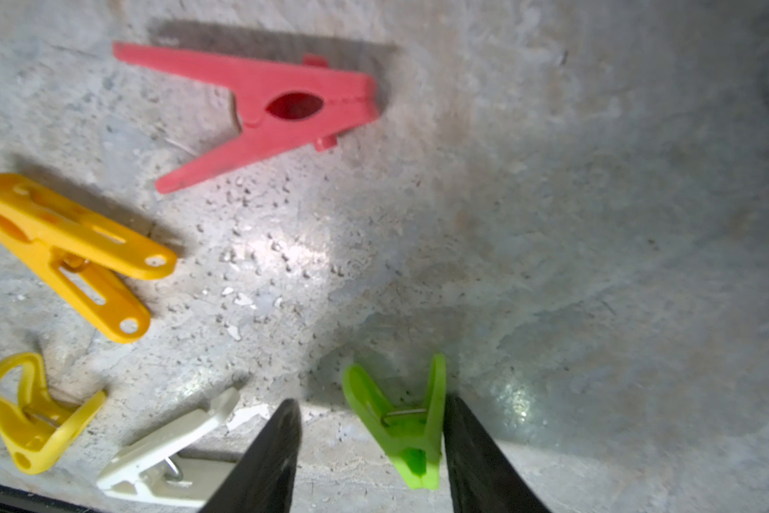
In the tool frame, the white clothespin at [171, 448] is offset from the fingertips by 7 cm to the left, 2 cm down and 0 cm back.
To reach the green clothespin at [402, 426], the hand has to go right.
